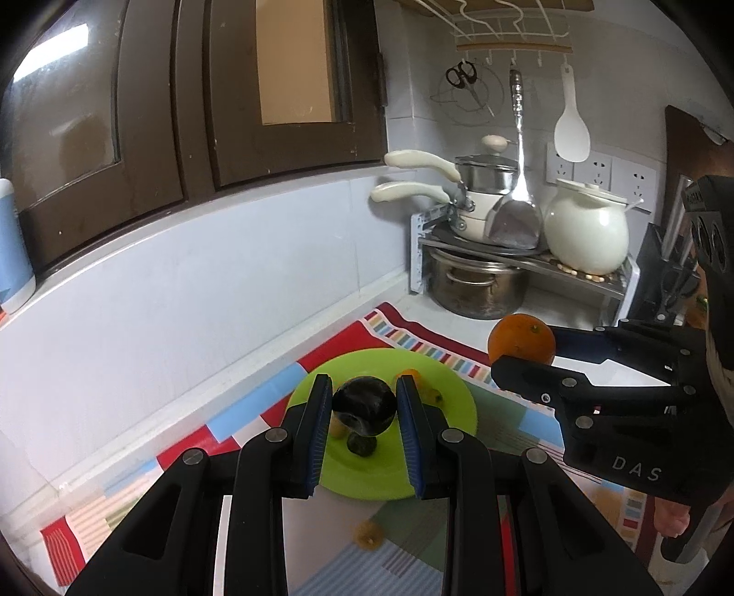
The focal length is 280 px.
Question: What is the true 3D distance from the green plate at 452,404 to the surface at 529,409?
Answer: around 10.8 centimetres

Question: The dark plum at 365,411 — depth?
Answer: around 11.0 centimetres

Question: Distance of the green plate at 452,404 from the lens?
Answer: around 31.3 centimetres

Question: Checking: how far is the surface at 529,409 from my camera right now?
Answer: around 30.2 centimetres

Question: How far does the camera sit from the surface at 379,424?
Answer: around 11.1 centimetres

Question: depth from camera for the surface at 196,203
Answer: around 28.9 centimetres

